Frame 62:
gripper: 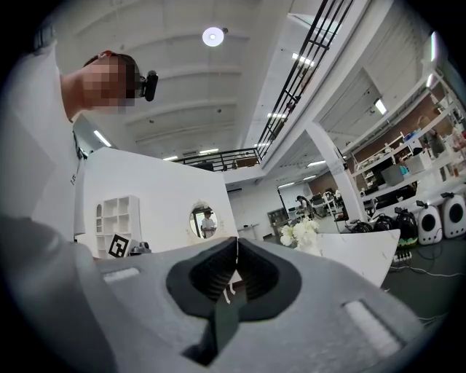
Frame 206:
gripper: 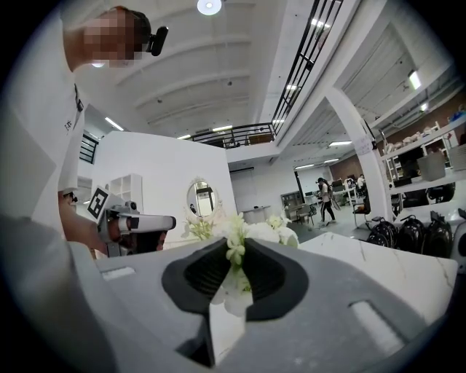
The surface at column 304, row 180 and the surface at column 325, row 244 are 21.8 ft apart.
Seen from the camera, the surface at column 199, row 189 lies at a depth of 5.9 ft.
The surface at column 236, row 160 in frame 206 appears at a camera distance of 11.2 ft.
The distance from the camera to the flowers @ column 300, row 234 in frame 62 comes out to 1.2 ft.
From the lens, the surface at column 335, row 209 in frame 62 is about 14.9 ft away.
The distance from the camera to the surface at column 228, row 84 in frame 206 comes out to 12.0 ft.
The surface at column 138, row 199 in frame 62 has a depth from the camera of 5.7 ft.
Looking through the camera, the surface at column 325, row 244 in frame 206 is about 1.6 ft away.
